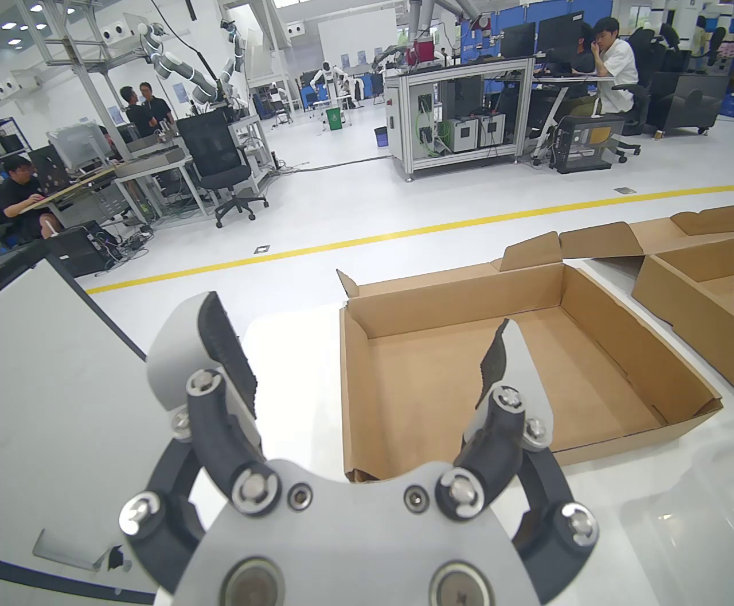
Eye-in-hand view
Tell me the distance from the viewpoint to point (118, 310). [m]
2.05 m
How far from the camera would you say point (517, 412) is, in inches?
3 in
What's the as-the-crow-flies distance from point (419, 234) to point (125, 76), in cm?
565 cm
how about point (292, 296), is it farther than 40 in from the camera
Yes
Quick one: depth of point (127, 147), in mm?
3572 mm
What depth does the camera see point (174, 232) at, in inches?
120 in
